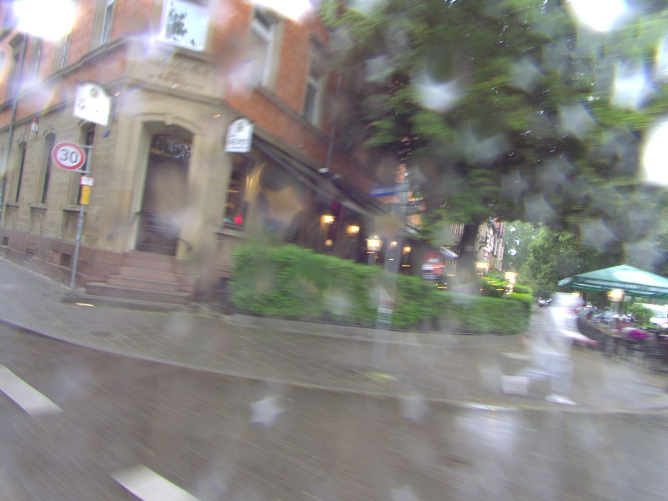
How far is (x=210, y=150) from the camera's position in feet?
31.7

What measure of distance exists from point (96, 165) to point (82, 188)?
1.97 feet

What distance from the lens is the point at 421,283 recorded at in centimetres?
958

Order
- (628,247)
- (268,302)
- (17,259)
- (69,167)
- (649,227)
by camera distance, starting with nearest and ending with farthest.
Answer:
(268,302)
(69,167)
(649,227)
(628,247)
(17,259)

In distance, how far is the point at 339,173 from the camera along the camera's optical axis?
15.6m

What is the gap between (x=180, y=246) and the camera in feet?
31.2

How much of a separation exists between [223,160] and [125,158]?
2.09 meters

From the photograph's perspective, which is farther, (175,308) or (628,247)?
(628,247)

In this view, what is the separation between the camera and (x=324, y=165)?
14.5m

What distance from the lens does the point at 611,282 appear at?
15.0 metres

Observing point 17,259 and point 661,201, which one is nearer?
point 661,201

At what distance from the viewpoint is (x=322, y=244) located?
49.3 feet

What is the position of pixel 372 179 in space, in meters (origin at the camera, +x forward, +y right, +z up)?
(18.68, 1.76, 3.08)

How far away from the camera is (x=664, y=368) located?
10.8 metres

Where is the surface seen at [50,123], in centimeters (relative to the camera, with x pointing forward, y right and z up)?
(904, -596, 256)

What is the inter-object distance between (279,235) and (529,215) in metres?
7.16

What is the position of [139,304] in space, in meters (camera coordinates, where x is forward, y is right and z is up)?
(8.57, -3.97, -1.07)

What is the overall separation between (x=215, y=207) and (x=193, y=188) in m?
0.65

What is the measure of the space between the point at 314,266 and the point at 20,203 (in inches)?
443

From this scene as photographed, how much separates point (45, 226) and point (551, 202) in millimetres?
13577

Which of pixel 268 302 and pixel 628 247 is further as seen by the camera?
pixel 628 247

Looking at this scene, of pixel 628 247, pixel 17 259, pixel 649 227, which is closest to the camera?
pixel 649 227

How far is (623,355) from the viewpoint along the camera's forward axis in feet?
47.0
